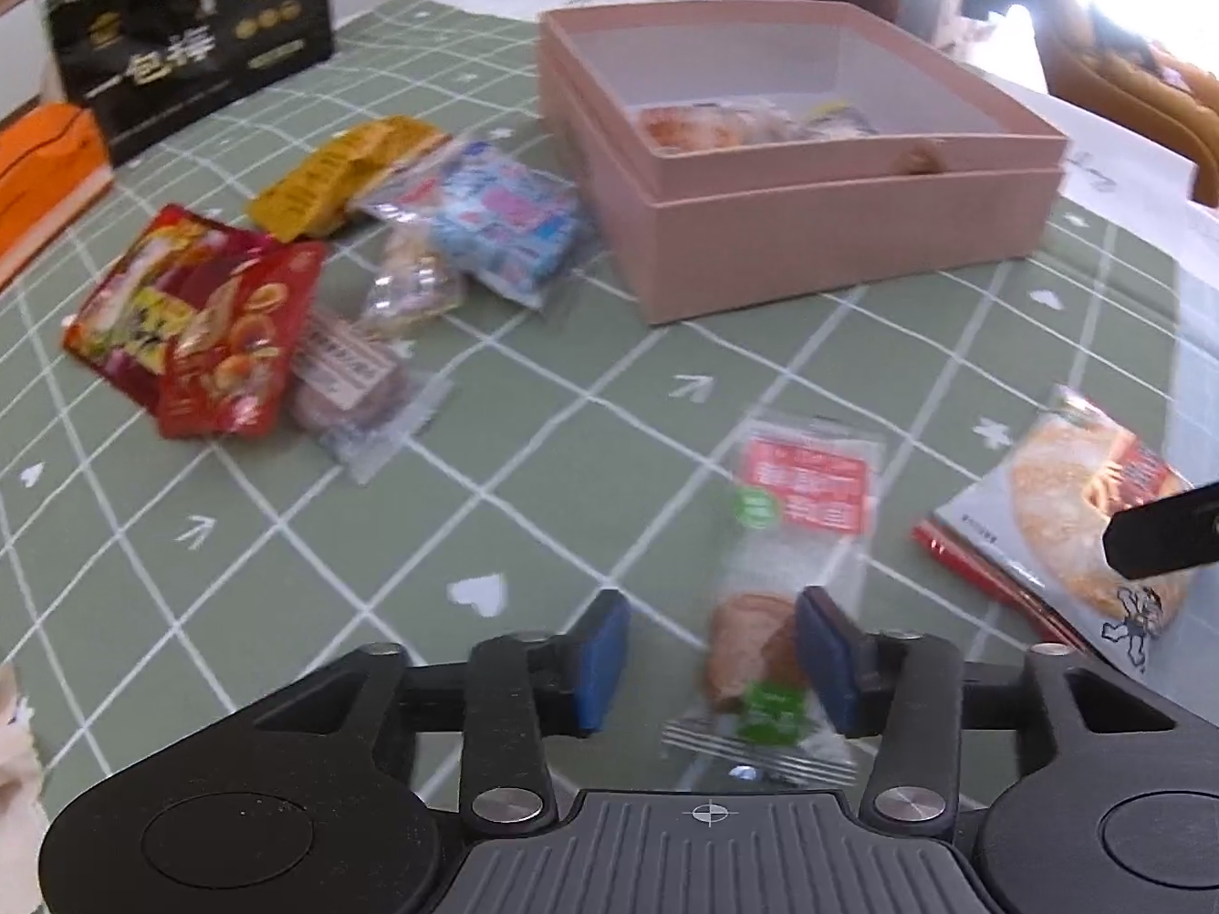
The actual distance between the red chip packet at (226, 372) and the red label at (819, 487) is close to 20.2 centimetres.
Lengthwise, the red label at (819, 487) comes in at around 3.7 centimetres.
In the depth comparison of the red chip packet at (226, 372) and the pink box at (956, 182), the closer one is the red chip packet.
